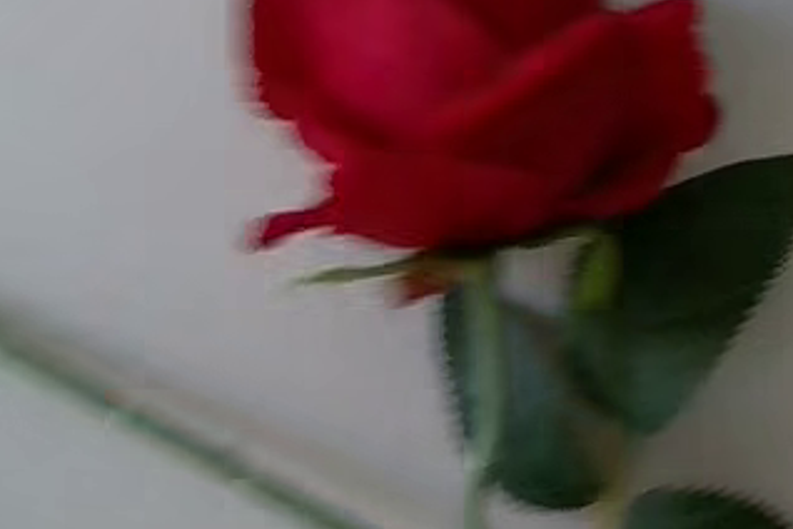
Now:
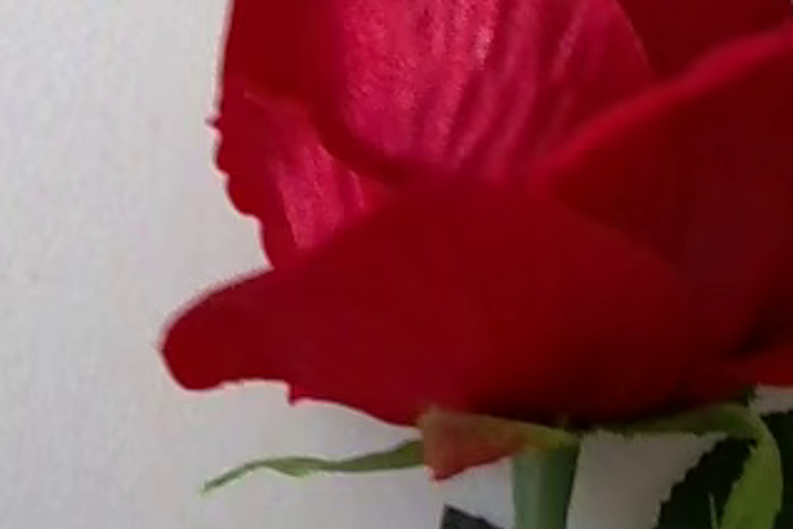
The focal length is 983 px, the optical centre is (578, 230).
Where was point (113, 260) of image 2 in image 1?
[183, 131]
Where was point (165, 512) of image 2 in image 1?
[258, 293]
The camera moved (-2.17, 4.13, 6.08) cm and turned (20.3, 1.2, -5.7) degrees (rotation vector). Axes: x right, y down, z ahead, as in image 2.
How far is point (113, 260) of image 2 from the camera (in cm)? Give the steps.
Same point in image 1: (183, 131)
Lens distortion: small
With the camera's turn undone = (183, 131) rotated by (-20.3, -1.2, 5.7) degrees = (145, 443)
Parallax in y = 443 - 260 = 183 px
Pixels from centre = 443 - 230 = 213 px
Depth = (focal length × move down - pixels from centre × move ahead) / parallax = (983 × 4.13 - 213 × 6.08) / 183 = (4059.79 - 1295.04) / 183 = 2764.75 / 183 = 15.1 cm
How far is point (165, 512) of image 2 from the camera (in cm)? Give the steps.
Same point in image 1: (258, 293)
Lens distortion: small
With the camera's turn undone = (258, 293) rotated by (-20.3, -1.2, 5.7) degrees = (183, 630)
Parallax in y = 630 - 512 = 118 px
Pixels from centre = 630 - 230 = 400 px
Depth = (focal length × move down - pixels from centre × move ahead) / parallax = (983 × 4.13 - 400 × 6.08) / 118 = (4059.79 - 2432) / 118 = 1627.79 / 118 = 13.8 cm
